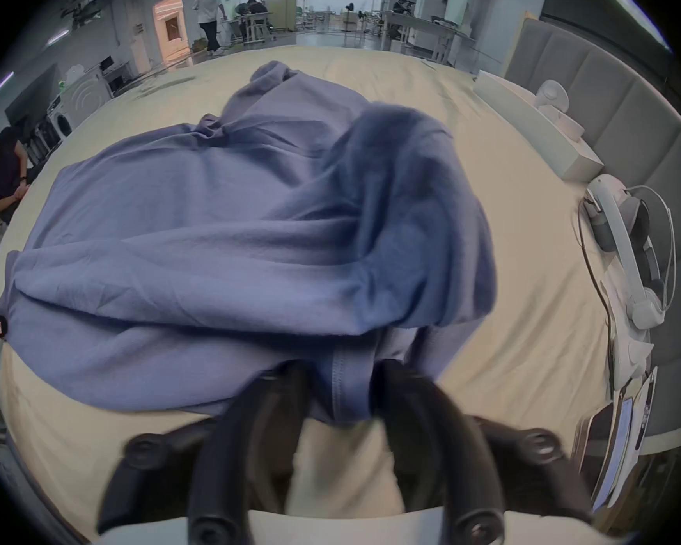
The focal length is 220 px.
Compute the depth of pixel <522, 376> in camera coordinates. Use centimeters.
About 10.2 cm.
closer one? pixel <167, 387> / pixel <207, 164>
It looks like pixel <167, 387> is nearer.
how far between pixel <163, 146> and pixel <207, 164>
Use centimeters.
Looks like 8.9 cm.
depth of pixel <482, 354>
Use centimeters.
Roughly 10.8 cm from the viewpoint.
